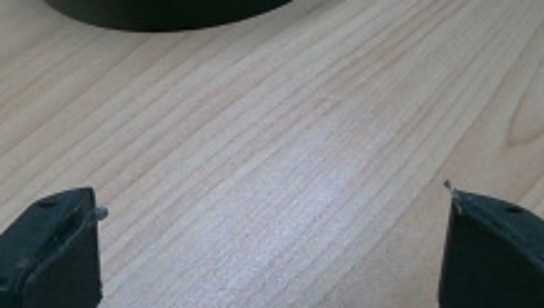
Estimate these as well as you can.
### The surface at (154, 221) and the surface at (86, 88): which of them is farther from the lens? Reply in plain English.
Between the surface at (154, 221) and the surface at (86, 88), the greater distance from the camera belongs to the surface at (86, 88).

### Range to the surface at (307, 299)? Reply in plain English.
From the lens, the surface at (307, 299) is about 5.3 inches away.

### Depth estimate for the surface at (144, 63), please. Reply in plain English.
The surface at (144, 63) has a depth from the camera of 7.6 inches.

### Between the surface at (196, 88) and the tray near (189, 1), how far is it? Reply in plain English.
From the tray near (189, 1) to the surface at (196, 88) it is 1.4 inches.

